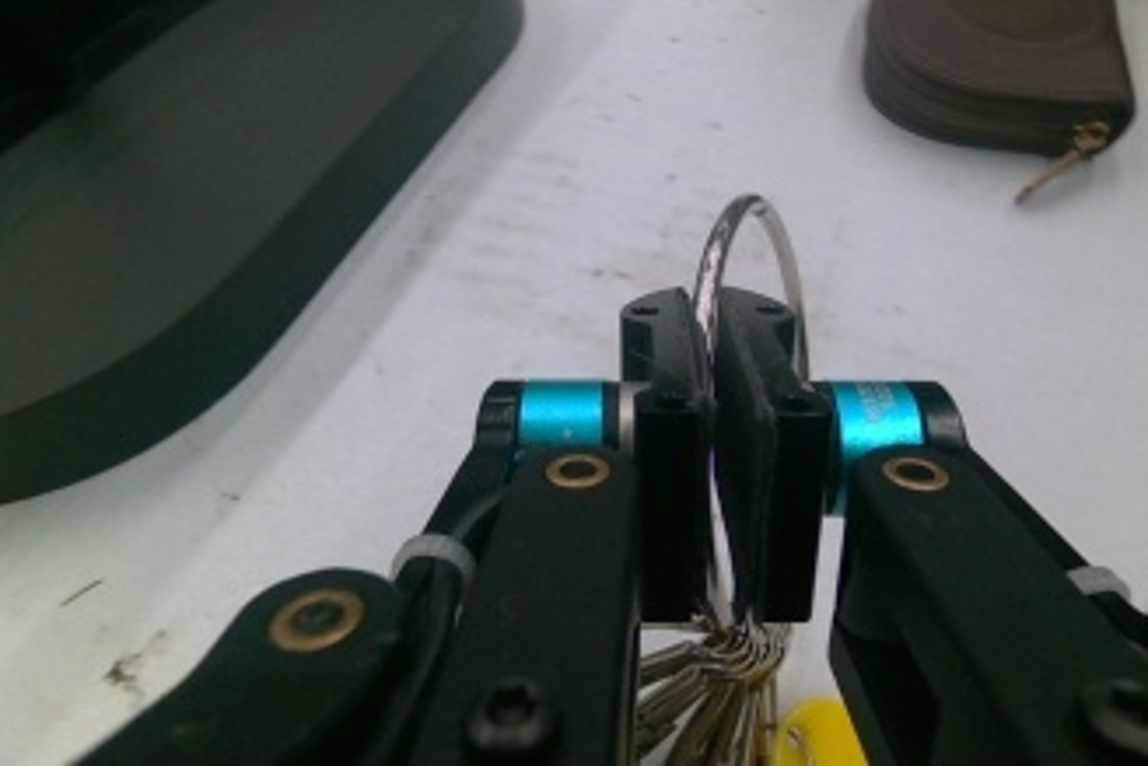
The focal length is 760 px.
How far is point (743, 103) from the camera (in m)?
0.274
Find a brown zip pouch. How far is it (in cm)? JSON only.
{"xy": [995, 64], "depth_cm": 24.5}
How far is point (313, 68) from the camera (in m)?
0.285
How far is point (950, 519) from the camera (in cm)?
6.7
